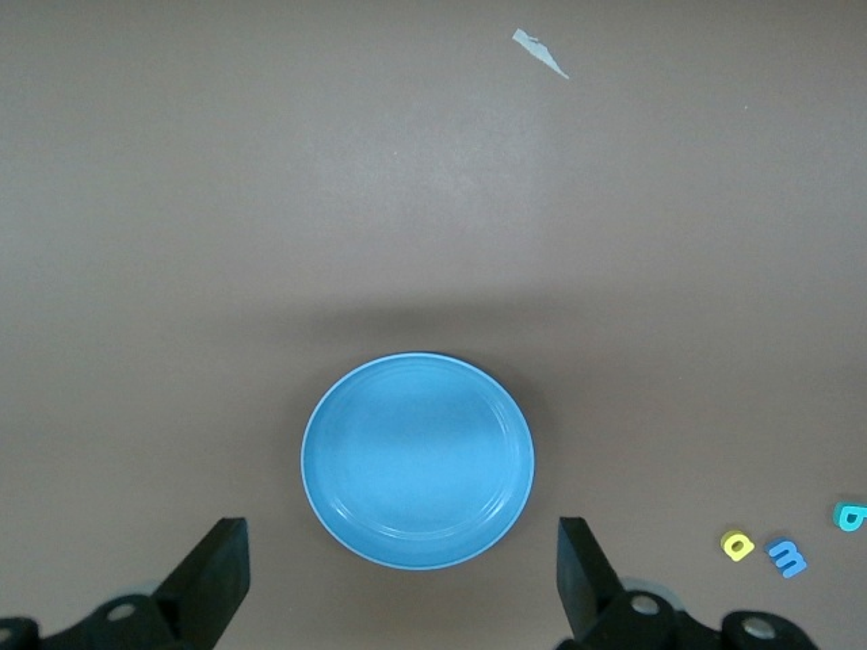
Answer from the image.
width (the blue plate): 197 millimeters
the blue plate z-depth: 461 millimeters
